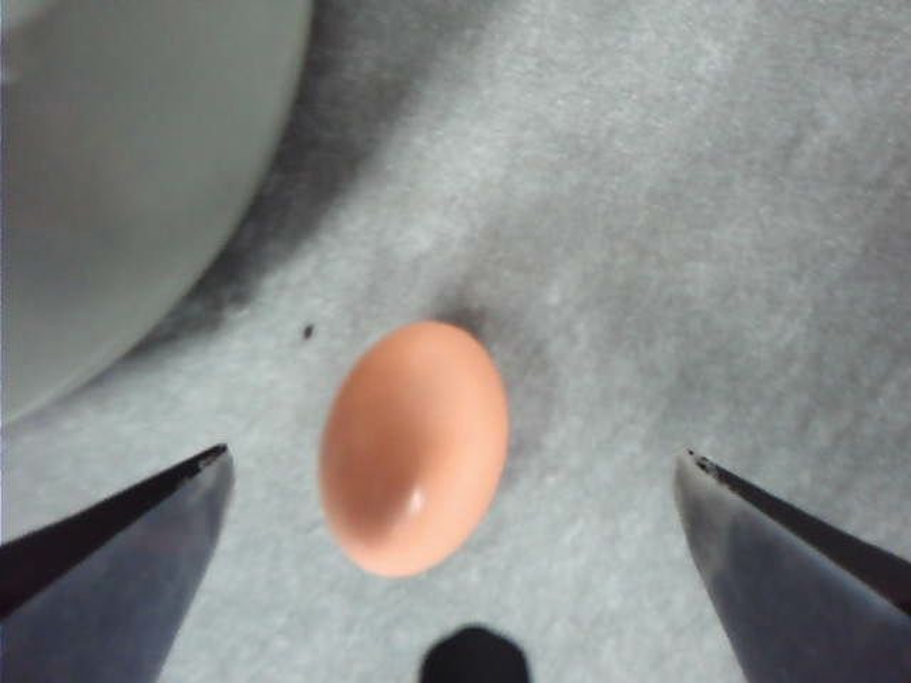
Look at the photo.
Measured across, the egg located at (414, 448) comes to 4 cm.
